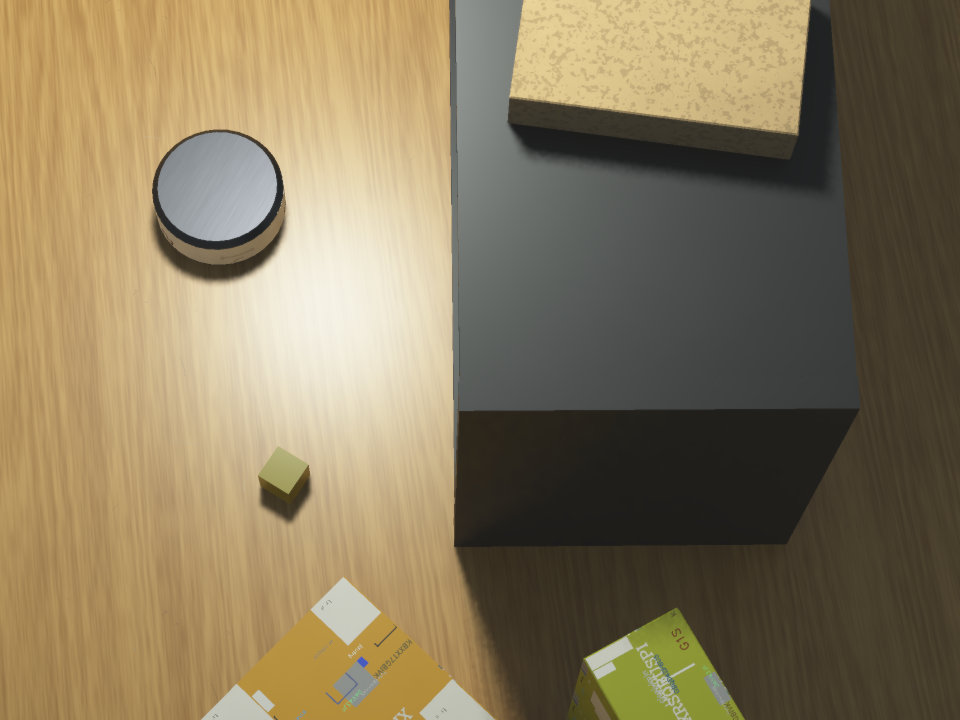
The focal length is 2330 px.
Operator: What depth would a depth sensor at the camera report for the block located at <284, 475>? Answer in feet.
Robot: 4.8 ft
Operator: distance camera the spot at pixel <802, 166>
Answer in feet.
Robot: 4.1 ft
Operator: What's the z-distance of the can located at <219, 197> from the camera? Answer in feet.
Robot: 4.9 ft
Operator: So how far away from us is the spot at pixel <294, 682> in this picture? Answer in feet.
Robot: 4.6 ft
